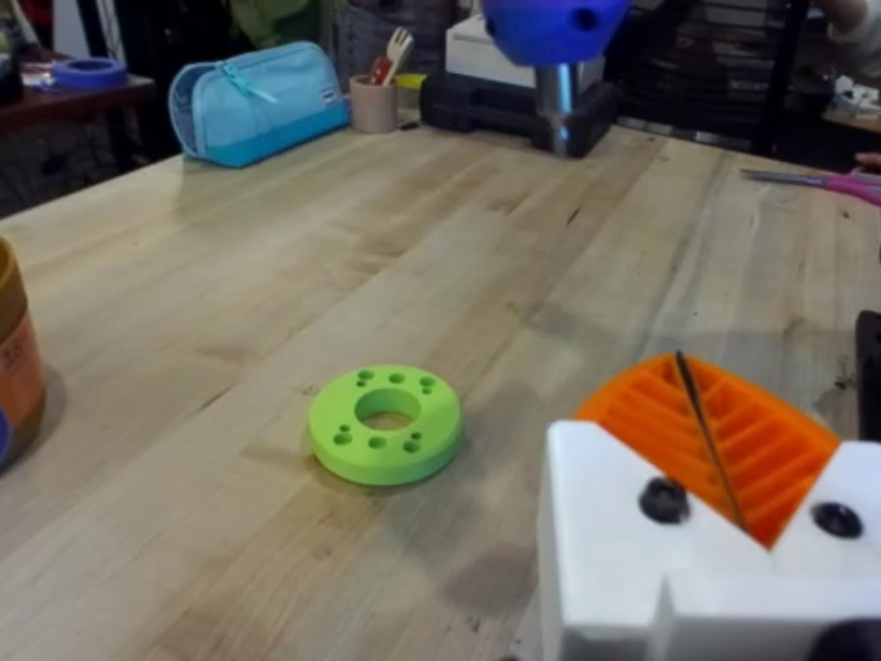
Operator: Looking at this photo, what's the depth of the green disc located at <380, 458>?
Robot: ~0.357m
Operator: What does the green disc located at <380, 458> measure across?
Robot: ~0.085m
